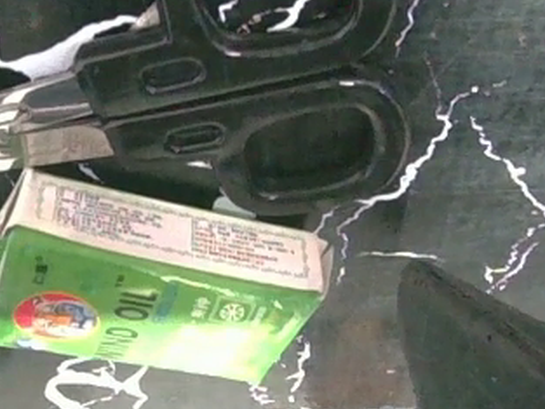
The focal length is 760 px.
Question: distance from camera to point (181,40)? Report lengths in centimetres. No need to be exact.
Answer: about 11 centimetres

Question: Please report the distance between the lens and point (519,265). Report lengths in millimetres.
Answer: about 166 millimetres

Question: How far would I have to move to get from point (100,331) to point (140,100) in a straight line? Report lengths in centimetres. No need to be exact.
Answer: about 4 centimetres

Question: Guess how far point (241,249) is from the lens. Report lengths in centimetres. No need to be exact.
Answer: about 13 centimetres

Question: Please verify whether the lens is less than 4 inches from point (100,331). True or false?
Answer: false

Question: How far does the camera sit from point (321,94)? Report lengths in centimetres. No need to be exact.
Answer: about 12 centimetres

